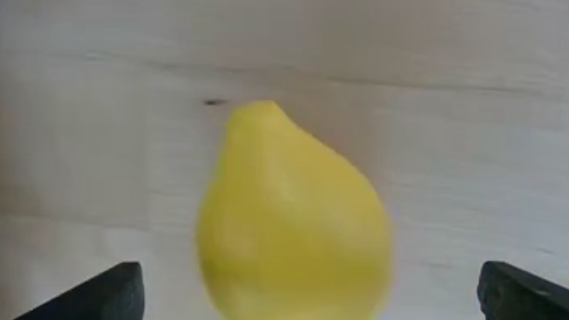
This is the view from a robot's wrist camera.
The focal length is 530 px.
Input: Work out how far the spot at <154, 48> is from the camera's viewpoint. No need to be exact. Reply in plain English.
Output: Estimated at 13 centimeters.
Input: Work out how far the spot at <363, 64> is from the camera's viewpoint. No need to be exact. Reply in plain English.
Output: Estimated at 13 centimeters.
Input: Work out how far the spot at <20, 32> is from the camera's viewpoint. No need to be exact. Reply in plain English.
Output: Estimated at 13 centimeters.
